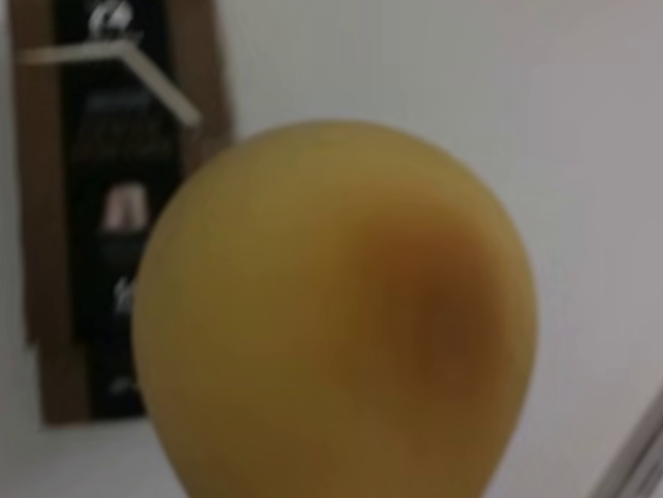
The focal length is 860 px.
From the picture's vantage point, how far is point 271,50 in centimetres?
29.9

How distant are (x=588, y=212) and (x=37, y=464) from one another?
0.192 meters

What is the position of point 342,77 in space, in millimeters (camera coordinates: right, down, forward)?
(4, -59, 296)

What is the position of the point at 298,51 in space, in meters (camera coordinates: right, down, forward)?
(-0.012, -0.069, 0.299)

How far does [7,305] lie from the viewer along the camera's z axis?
0.284 m

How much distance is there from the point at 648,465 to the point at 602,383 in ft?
0.086

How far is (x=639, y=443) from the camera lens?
0.872ft

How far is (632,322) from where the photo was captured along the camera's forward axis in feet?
0.900

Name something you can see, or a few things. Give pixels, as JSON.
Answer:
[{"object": "ball", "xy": [332, 337]}]

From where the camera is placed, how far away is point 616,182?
11.24 inches

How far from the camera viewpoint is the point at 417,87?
0.294 meters

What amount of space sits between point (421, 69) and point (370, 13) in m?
0.028

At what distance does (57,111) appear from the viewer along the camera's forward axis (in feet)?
0.866

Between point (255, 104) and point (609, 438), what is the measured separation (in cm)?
15.5

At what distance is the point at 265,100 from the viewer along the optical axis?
0.295 meters
